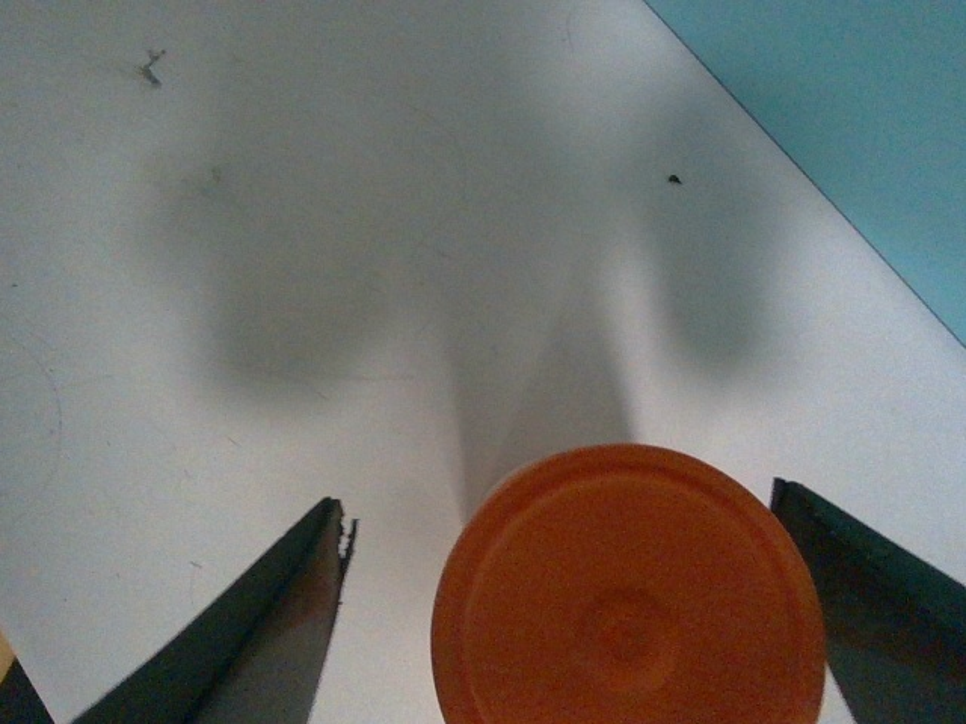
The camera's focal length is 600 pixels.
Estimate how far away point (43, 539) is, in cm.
15.0
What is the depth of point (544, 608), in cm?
6.9
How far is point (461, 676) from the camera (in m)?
0.07
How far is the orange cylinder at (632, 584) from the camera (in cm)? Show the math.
Actual span ≈ 4.3 cm
Opposite edges: (439, 584), (812, 584)
Apparent span = 812 − 439 = 373 px
Depth = focal length × actual span ÷ apparent span = 600 × 4.3 ÷ 373 = 6.9 cm
